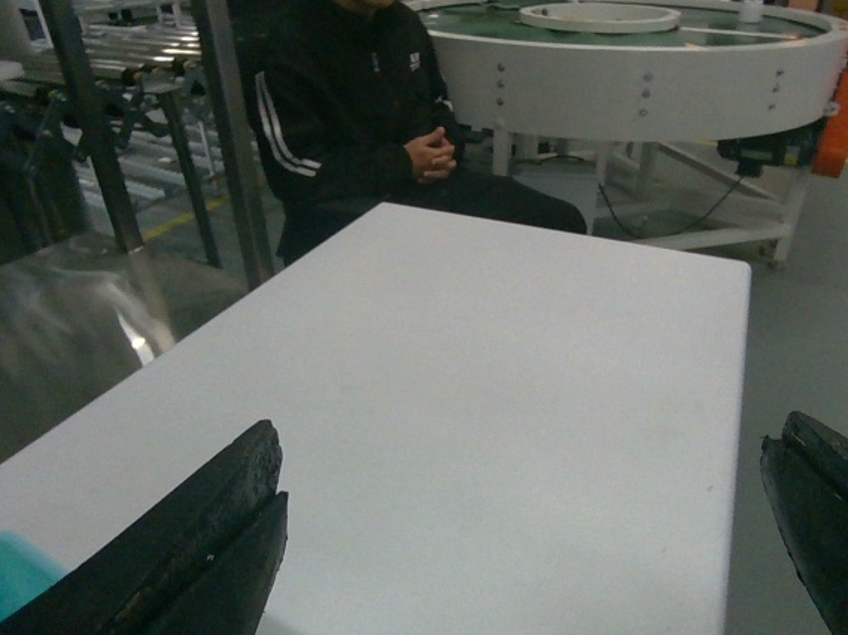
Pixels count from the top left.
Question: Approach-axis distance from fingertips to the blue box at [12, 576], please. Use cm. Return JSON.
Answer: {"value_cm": 9.3}

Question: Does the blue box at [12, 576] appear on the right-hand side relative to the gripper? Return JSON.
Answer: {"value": false}

